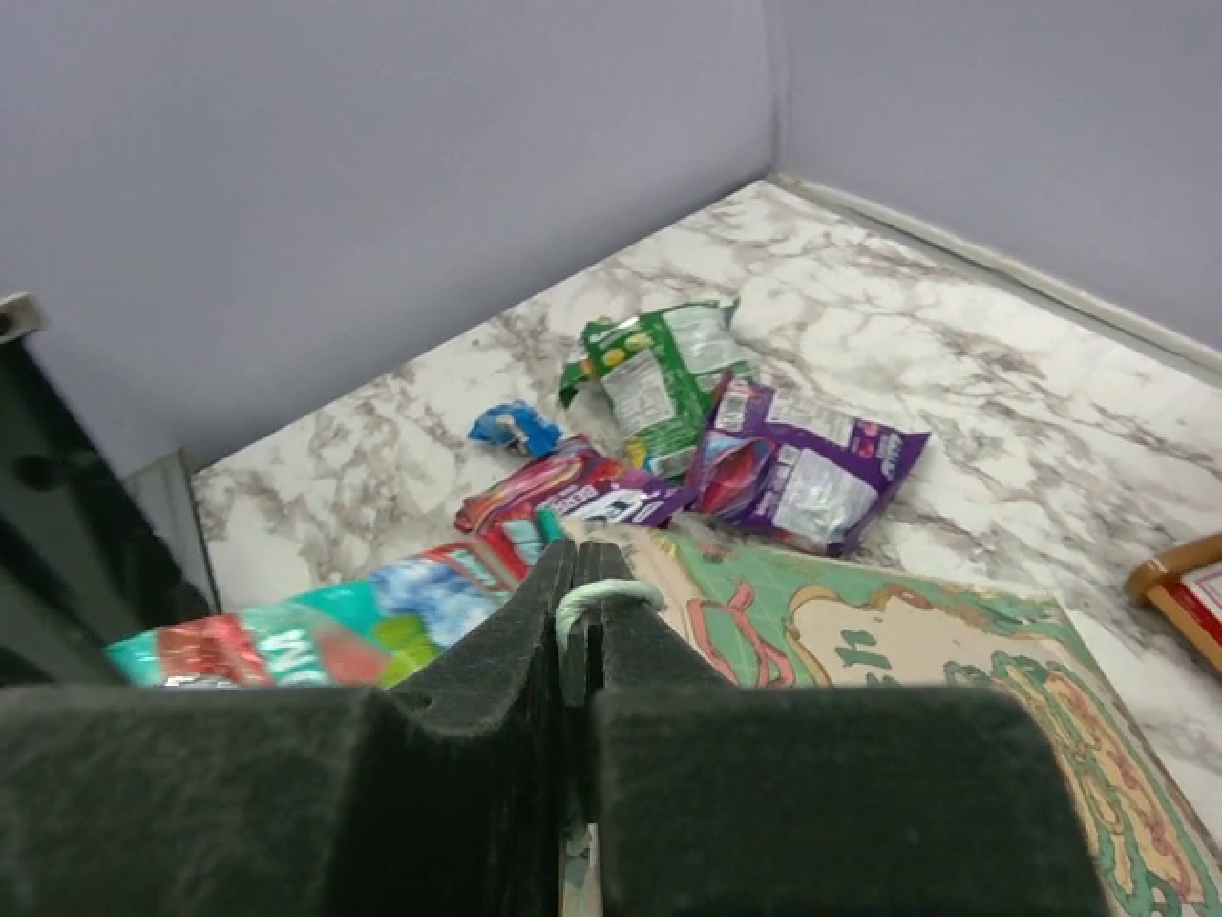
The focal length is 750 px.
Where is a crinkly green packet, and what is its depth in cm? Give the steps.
Pixel: (659, 363)
Opposite edges: (592, 321), (712, 401)
Span in pixels = √((712 − 592)² + (401 − 321)²) = 144 px
Actual span ≈ 11.9 cm
Distance from the camera = focal length × actual span / span in pixels = 750 × 11.9 / 144 = 62.0 cm
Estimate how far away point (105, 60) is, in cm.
55.2
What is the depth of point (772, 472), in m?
0.51
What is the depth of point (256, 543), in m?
0.64
